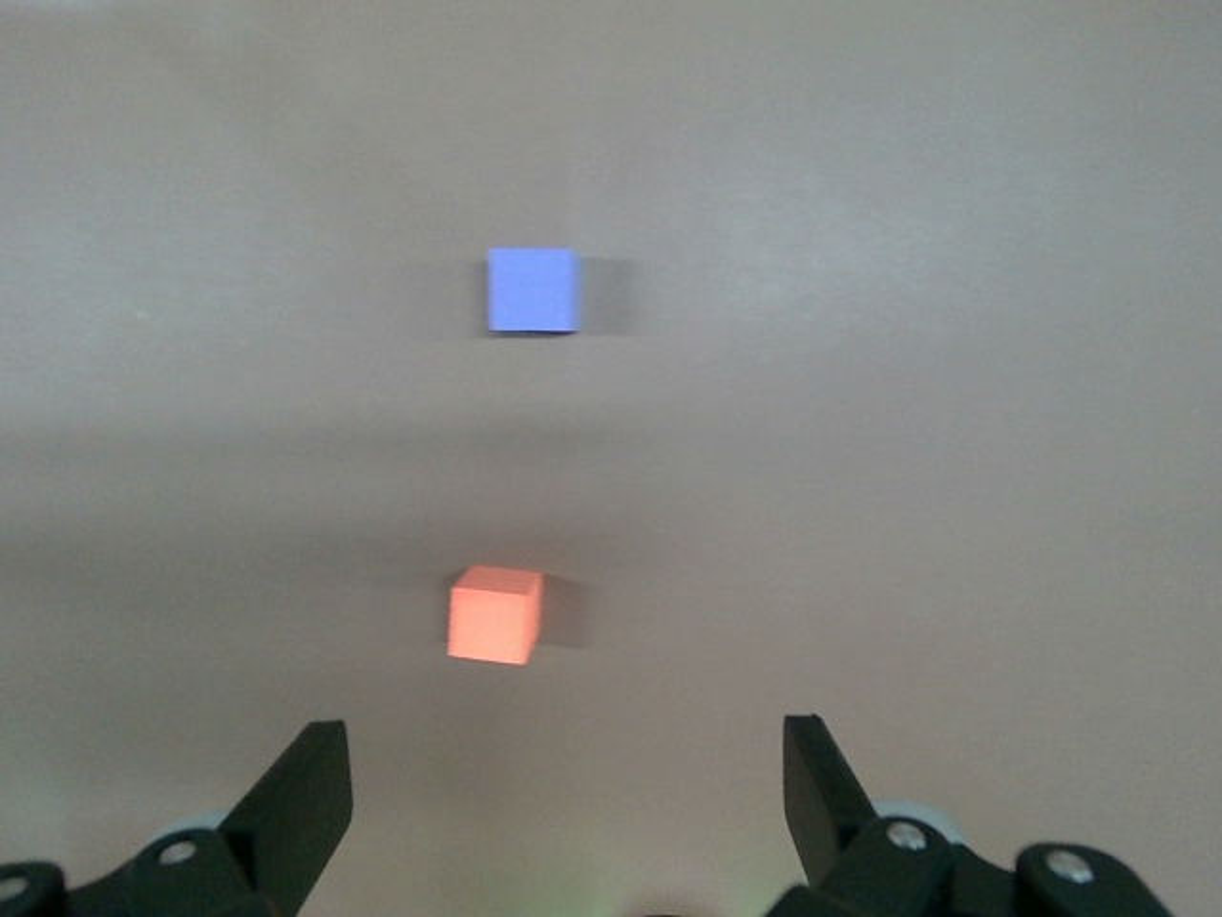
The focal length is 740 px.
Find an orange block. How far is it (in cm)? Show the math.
Pixel: (493, 600)
Edges: (490, 659), (499, 568)
Size in pixels = sqrt((499 - 490)^2 + (659 - 568)^2) = 91 px
Physical size ≈ 7.7 cm
Depth = focal length * physical size / size in pixels = 740 * 7.7 / 91 = 62.6 cm
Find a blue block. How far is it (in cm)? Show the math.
Pixel: (531, 281)
Edges: (489, 290), (579, 290)
Size in pixels = 579 - 489 = 90 px
Physical size ≈ 6.7 cm
Depth = focal length * physical size / size in pixels = 740 * 6.7 / 90 = 55.1 cm
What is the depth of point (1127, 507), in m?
0.599
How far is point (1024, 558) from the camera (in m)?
0.615
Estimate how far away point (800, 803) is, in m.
0.145
